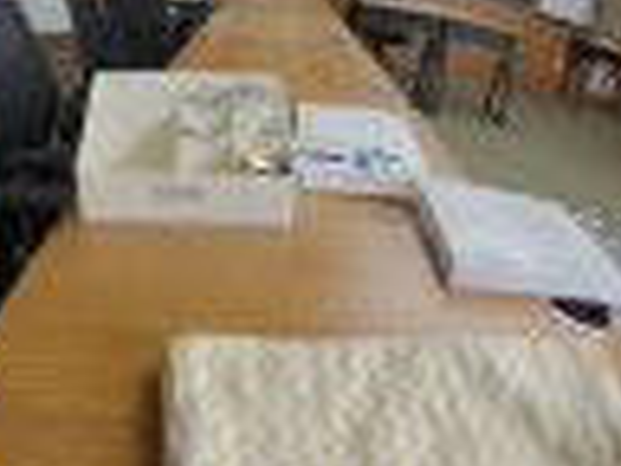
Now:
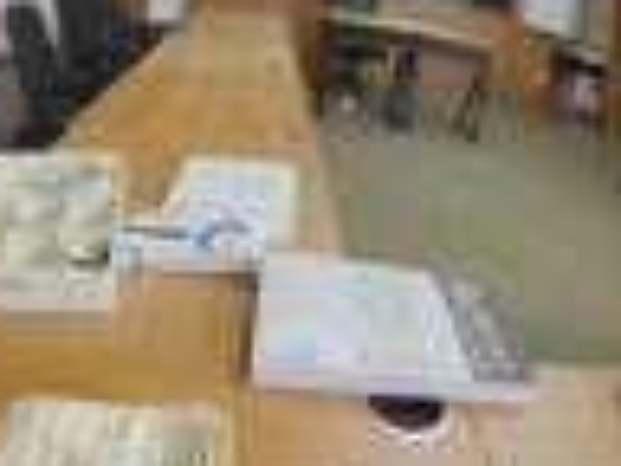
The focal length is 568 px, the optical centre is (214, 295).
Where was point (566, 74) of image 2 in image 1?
[583, 61]
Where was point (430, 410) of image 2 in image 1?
[598, 312]
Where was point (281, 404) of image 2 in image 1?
[482, 305]
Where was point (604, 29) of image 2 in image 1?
[618, 17]
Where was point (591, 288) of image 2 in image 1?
out of view
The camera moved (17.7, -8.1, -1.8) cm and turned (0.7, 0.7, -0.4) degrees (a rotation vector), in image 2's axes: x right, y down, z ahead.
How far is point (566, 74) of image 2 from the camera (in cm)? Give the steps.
Same point in image 1: (583, 61)
Lens distortion: too large to triangulate
Estimated depth ≈ 498.5 cm
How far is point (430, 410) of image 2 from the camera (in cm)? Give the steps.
Same point in image 1: (598, 312)
Lens distortion: too large to triangulate
Estimated depth ≈ 48.8 cm
